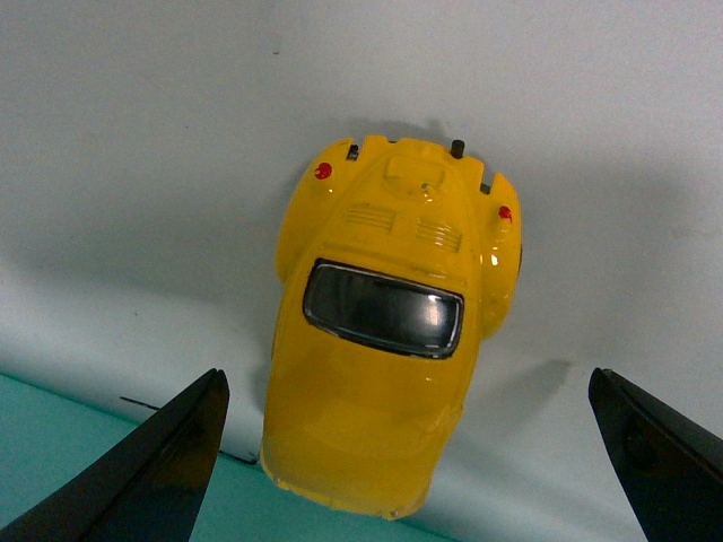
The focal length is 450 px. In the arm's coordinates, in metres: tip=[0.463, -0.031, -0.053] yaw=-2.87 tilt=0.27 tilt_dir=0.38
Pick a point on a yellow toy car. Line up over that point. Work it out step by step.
Yellow toy car: at (379, 340)
Spot straight below the gripper: (400, 372)
Error right in the image ≈ -0.002 m
Error up in the image ≈ 0.023 m
Image right, in the arm's axes = (cos(yaw), sin(yaw)) = (cos(-2.87), sin(-2.87)) = (-0.963, -0.268)
Image up, in the arm's axes = (-sin(yaw), cos(yaw)) = (0.268, -0.963)
Move = error right * image right + error up * image up = -0.002 * (-0.963, -0.268) + 0.023 * (0.268, -0.963) = (0.008, -0.022) m
Target = tip + move = (0.463, -0.031) + (0.008, -0.022) = (0.471, -0.053) m
Distance to move = sqrt(0.008^2 + (-0.022)^2) = 0.023 m
Lined up to begin with (within 0.02 m)? 0.023 >= 0.02, so no
